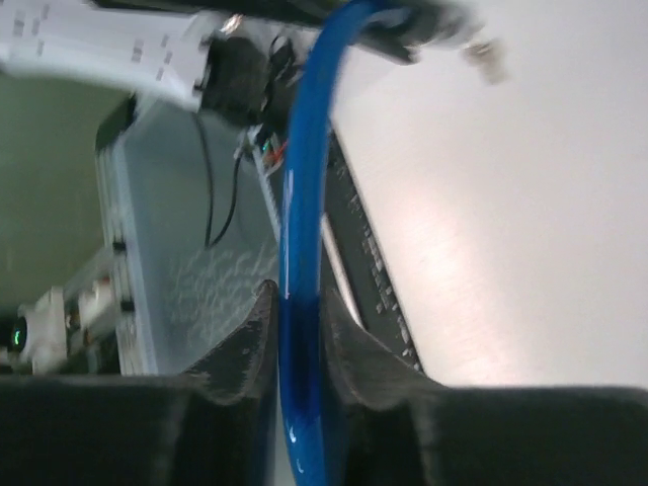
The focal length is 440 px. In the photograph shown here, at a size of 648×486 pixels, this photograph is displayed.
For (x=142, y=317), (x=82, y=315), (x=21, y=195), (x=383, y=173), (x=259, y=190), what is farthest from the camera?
(x=21, y=195)

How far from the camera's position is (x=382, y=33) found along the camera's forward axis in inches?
6.99

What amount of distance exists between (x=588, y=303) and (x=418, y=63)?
285 mm

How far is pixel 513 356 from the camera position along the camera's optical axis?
380 mm

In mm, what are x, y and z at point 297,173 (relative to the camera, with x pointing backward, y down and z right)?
(-124, -20, -8)

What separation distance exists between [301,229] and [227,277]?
0.521 meters

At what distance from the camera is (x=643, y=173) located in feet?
1.098

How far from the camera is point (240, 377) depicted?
75 millimetres

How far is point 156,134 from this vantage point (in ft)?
2.589

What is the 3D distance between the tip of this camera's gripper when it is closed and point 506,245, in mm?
296

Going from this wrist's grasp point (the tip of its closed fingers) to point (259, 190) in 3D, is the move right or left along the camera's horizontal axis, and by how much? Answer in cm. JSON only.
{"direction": "left", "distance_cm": 8.1}

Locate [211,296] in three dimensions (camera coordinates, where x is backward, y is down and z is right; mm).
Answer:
(-643, 79, -168)

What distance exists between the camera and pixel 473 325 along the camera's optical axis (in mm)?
403

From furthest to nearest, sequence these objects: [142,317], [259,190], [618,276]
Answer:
[142,317] → [259,190] → [618,276]

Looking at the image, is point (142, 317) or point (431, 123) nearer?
point (431, 123)

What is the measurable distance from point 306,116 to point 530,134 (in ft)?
1.070

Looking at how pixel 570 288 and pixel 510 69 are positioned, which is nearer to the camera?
pixel 570 288

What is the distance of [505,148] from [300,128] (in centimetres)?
32.7

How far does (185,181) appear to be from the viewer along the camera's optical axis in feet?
2.341

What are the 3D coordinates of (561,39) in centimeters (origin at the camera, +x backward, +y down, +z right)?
(-37.8, -17.4, 20.3)

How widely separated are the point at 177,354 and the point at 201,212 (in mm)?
230

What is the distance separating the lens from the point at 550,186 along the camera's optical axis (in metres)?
0.374

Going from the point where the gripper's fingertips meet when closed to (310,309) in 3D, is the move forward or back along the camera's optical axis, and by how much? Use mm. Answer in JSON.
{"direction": "back", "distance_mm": 31}

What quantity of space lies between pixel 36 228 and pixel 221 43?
1.415 meters

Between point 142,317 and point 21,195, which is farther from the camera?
point 21,195

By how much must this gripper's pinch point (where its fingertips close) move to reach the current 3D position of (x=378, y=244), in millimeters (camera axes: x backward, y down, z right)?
(-327, -15, 66)

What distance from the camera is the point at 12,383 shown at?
0.033 metres
